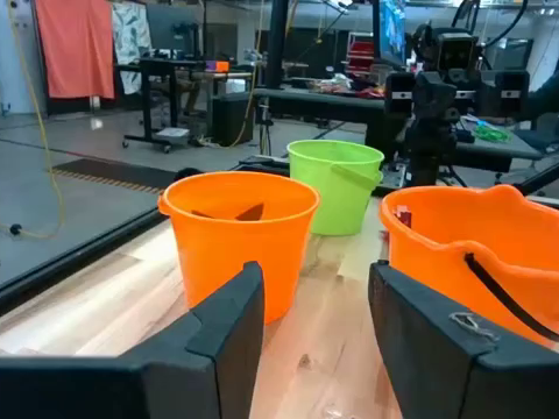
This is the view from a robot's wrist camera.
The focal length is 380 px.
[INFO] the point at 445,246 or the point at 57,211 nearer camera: point at 445,246
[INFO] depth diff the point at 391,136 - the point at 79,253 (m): 0.59
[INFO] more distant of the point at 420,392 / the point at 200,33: point at 200,33
